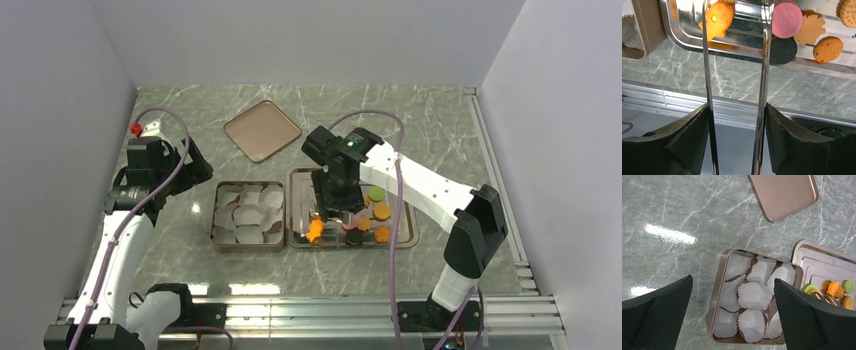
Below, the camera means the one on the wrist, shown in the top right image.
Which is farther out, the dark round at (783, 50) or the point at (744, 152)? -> The point at (744, 152) is deeper.
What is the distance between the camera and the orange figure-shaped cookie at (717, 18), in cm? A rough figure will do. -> Roughly 21cm.
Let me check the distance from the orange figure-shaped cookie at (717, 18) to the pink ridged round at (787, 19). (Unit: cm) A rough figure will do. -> Somewhere around 9cm.
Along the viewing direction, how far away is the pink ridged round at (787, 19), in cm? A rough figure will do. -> Approximately 20cm.
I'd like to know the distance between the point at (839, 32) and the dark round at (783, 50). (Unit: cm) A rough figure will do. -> roughly 9cm
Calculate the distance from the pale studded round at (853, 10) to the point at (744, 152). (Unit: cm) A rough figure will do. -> Looks like 46cm.
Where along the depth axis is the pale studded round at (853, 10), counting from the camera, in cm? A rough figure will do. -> Maybe 19cm.
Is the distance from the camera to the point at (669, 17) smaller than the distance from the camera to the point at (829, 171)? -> Nope.
